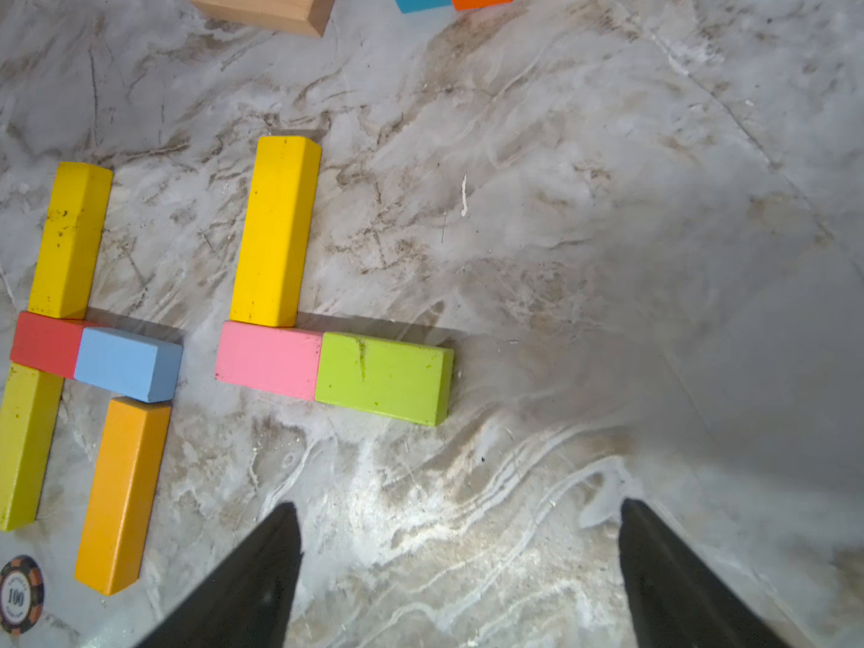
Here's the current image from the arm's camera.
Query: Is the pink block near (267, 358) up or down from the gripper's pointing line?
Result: Down
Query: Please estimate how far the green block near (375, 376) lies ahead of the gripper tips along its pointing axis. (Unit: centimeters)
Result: 8.0 cm
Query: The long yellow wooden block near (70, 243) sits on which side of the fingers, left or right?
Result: Left
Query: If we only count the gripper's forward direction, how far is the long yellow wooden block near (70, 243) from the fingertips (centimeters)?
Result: 16.7 cm
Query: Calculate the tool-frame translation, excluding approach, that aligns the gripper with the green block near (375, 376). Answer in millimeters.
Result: 39 mm to the left, then 22 mm down
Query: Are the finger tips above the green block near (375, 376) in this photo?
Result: No
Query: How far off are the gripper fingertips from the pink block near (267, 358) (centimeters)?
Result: 13.8 cm
